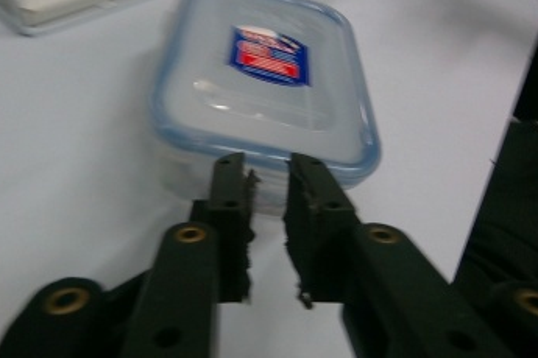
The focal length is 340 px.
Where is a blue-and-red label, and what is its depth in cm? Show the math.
Position in the image: (269, 55)
Edges: (232, 48), (308, 63)
Size in pixels = √((308 - 232)² + (63 - 48)²) = 77 px
Actual size ≈ 3.4 cm
Distance from the camera = focal length × actual size / size in pixels = 340 × 3.4 / 77 = 15.0 cm
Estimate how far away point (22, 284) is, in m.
0.119
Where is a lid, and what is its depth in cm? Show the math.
Position in the image: (259, 95)
Edges: (165, 55), (369, 102)
Size in pixels = √((369 - 165)² + (102 - 55)²) = 209 px
Actual size ≈ 8.5 cm
Distance from the camera = focal length × actual size / size in pixels = 340 × 8.5 / 209 = 13.8 cm
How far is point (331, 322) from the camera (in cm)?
13.6
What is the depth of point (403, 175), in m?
0.195
